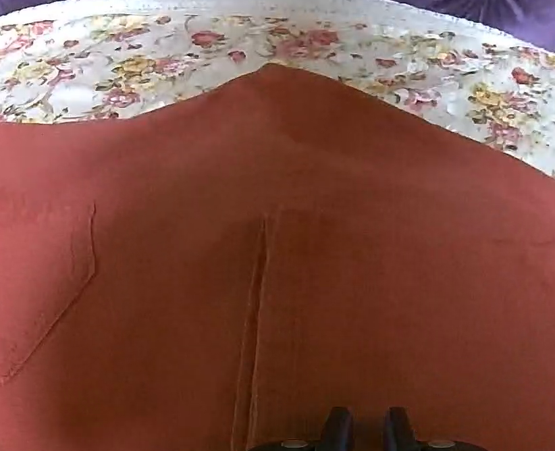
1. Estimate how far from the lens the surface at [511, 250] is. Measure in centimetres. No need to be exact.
18
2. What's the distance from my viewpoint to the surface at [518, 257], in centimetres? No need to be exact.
18
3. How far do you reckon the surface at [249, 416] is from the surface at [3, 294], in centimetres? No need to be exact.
11
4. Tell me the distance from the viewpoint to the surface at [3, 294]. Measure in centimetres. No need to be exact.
17
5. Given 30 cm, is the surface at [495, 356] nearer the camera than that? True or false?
True
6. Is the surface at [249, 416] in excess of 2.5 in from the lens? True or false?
True
